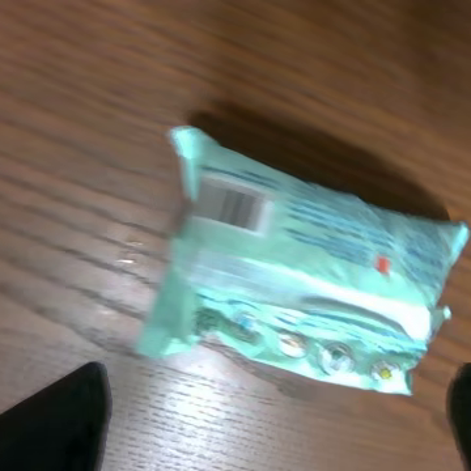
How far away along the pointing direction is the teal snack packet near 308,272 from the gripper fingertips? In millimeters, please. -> Approx. 52 mm
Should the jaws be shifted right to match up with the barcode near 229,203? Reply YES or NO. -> NO
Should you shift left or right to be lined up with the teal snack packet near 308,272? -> Right
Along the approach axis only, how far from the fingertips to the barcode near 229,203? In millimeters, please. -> Approx. 61 mm
